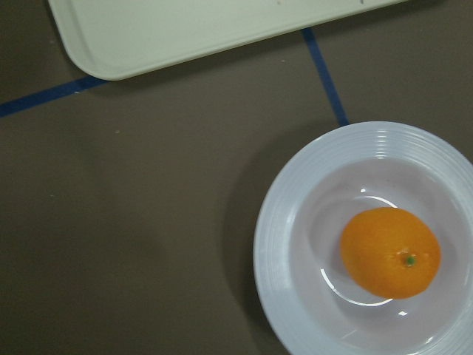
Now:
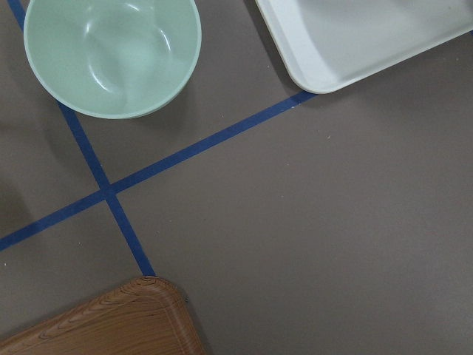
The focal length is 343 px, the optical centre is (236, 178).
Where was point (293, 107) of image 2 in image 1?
[76, 92]
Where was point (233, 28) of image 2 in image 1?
out of view
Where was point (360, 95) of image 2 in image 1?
[161, 88]
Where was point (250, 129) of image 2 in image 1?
[19, 113]
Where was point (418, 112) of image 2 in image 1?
[230, 115]
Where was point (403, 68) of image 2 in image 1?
[217, 63]
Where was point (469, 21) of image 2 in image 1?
[302, 20]
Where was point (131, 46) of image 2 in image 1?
out of view
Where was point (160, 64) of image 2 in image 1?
out of view
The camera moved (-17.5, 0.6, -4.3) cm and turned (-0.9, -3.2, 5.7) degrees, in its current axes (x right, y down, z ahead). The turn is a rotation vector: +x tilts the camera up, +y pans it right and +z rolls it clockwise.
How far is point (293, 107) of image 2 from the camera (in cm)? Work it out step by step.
Same point in image 1: (76, 92)
Lens distortion: small
Without the rotation = (76, 92) rotated by (0.9, 3.2, -5.7) degrees = (90, 104)
Parallax in x = 90 − 293 = -203 px
Pixels from centre = 90 − 236 = -146 px
Depth = (focal length × move right − pixels from centre × move ahead) ÷ parallax = (343 × (-17.5) − (-146) × (-4.3)) ÷ (-203) = (-6002.5 − 627.8) ÷ (-203) = -6630.3 ÷ (-203) = 32.7 cm
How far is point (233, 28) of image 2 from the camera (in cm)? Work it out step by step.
Same point in image 1: out of view, so can't triangulate
Estimated depth ≈ 32.7 cm
